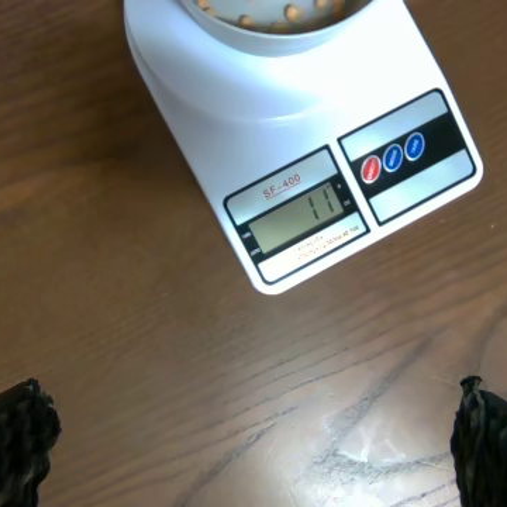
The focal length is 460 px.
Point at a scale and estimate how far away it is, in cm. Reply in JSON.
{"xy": [283, 127], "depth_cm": 25.3}
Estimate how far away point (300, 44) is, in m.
0.21
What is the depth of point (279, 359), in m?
0.27
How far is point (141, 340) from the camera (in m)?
0.27
